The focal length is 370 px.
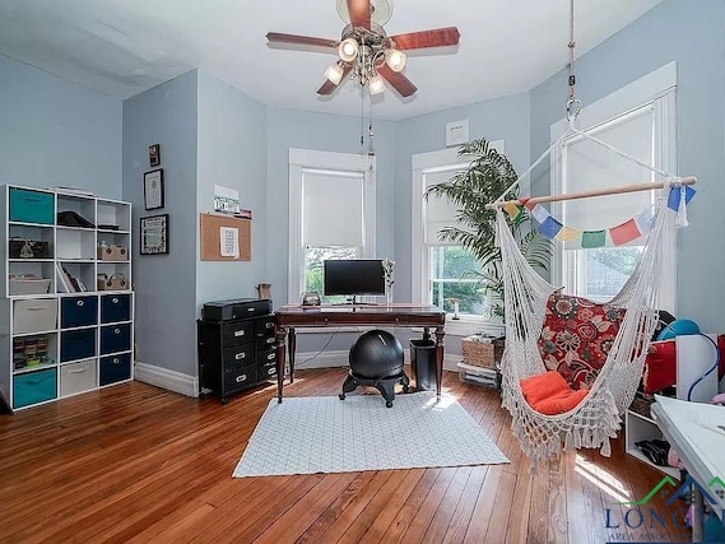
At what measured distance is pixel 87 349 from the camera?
3.33 metres

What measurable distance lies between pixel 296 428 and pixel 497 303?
7.00 ft

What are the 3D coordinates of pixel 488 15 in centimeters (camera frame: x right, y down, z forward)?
(86, -173, 251)

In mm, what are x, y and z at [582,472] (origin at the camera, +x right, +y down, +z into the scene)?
(1213, 1099, 2021)

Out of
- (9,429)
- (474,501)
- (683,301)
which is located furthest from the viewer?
(9,429)

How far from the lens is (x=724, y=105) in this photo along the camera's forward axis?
194cm

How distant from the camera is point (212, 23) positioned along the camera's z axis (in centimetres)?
264

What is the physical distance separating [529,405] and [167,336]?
3099 millimetres

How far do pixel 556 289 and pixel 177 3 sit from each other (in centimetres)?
303

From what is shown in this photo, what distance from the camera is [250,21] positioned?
261 centimetres

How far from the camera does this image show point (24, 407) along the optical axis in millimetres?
2960

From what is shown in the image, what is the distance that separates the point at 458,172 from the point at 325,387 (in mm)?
2535

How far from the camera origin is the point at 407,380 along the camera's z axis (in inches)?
130

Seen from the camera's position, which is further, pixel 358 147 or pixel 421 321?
pixel 358 147

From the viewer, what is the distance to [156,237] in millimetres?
3500

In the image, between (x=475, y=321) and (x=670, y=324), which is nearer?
(x=670, y=324)

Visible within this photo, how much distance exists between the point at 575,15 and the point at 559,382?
95.2 inches

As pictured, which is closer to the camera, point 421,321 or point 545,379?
point 545,379

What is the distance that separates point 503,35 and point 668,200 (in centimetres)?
181

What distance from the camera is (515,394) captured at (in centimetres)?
182

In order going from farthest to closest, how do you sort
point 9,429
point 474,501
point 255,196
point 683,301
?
point 255,196 > point 9,429 > point 683,301 > point 474,501

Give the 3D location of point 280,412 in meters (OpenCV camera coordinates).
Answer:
(-0.62, 1.07, 2.86)

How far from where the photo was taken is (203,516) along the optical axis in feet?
5.58
